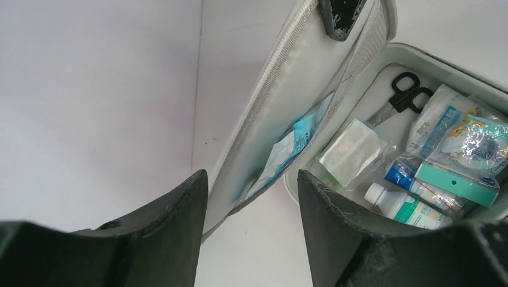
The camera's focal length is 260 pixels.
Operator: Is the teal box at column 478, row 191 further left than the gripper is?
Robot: no
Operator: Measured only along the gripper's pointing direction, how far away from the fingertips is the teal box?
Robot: 6.2 cm
